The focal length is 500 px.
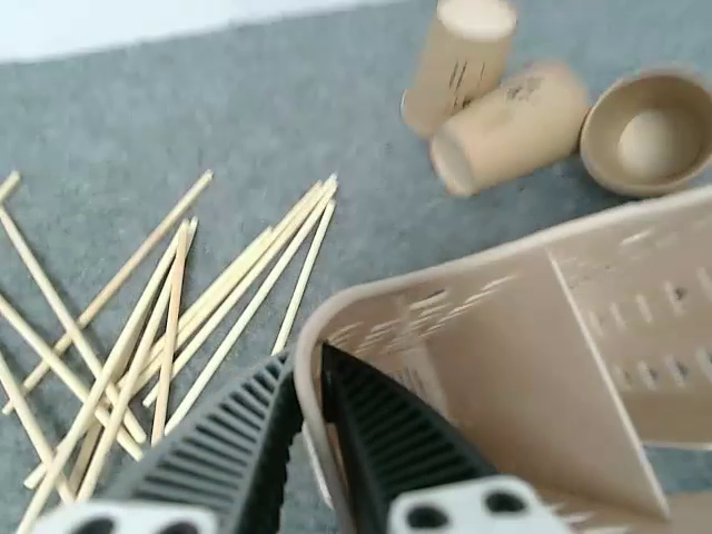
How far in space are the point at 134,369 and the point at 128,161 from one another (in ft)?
0.55

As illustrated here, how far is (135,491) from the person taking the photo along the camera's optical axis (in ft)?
0.26

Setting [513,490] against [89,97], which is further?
[89,97]

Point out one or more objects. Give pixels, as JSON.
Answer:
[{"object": "basket", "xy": [501, 323]}]

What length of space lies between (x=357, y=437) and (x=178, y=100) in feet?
1.27

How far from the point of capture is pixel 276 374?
117 mm

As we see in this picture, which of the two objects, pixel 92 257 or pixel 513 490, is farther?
pixel 92 257

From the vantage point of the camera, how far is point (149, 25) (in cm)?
45.1

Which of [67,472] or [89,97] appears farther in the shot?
[89,97]

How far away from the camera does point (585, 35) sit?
419 mm

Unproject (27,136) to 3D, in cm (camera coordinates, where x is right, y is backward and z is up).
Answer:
(-26.2, -42.1, 10.3)

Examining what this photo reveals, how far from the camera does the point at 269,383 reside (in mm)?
112

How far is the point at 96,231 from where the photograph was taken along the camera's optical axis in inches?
14.46

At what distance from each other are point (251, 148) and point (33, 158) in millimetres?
180

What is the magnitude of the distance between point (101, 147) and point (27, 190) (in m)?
0.07

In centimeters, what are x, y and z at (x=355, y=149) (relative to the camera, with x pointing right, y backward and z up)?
(0.9, -38.0, 8.3)

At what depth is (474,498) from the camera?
74mm

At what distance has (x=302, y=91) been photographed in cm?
40.6
